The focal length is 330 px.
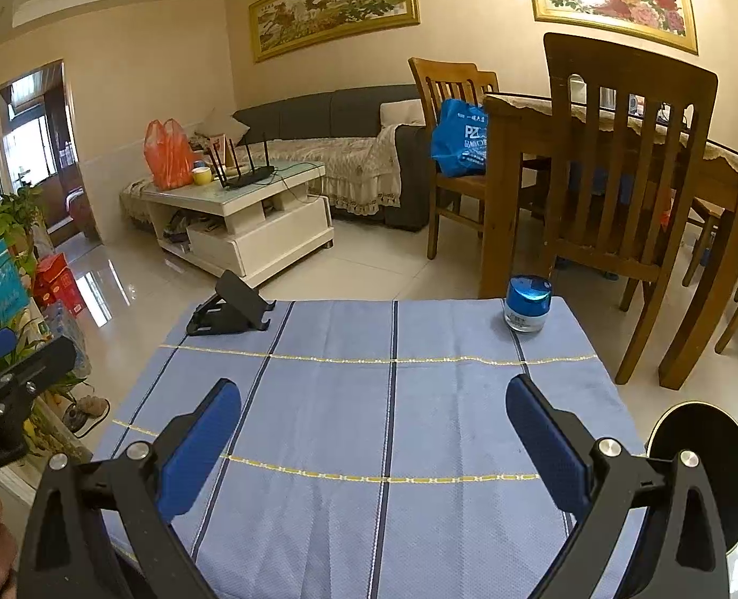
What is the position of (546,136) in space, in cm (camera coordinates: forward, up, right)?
(63.8, 38.5, 42.5)

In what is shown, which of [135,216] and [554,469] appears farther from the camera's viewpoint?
[135,216]

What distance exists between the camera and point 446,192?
138.0 cm

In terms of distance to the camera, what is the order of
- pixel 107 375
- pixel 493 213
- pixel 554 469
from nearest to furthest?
1. pixel 554 469
2. pixel 493 213
3. pixel 107 375

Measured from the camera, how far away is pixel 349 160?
172.6 centimetres

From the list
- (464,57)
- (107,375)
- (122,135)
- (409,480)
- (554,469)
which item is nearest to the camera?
(554,469)

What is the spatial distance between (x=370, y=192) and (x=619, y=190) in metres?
1.325

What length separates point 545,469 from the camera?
0.076 metres

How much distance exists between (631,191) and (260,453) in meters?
0.858

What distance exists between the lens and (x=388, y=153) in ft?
5.155

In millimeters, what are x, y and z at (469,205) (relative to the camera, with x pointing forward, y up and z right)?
(1730, 520, 557)

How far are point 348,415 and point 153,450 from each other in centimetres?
28.6

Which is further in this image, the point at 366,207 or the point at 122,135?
the point at 122,135

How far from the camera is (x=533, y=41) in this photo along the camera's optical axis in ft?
4.733

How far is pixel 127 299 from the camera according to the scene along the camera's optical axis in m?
1.510

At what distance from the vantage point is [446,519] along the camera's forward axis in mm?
230

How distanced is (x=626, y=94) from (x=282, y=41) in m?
3.169

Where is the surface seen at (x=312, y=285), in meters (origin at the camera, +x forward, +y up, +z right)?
(1.435, 0.059, -0.245)

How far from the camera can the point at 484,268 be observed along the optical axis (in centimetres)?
95.0

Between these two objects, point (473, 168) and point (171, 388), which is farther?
point (473, 168)

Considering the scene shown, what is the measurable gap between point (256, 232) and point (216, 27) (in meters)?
3.236

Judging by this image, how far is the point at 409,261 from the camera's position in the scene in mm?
1523

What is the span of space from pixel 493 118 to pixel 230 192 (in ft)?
3.492
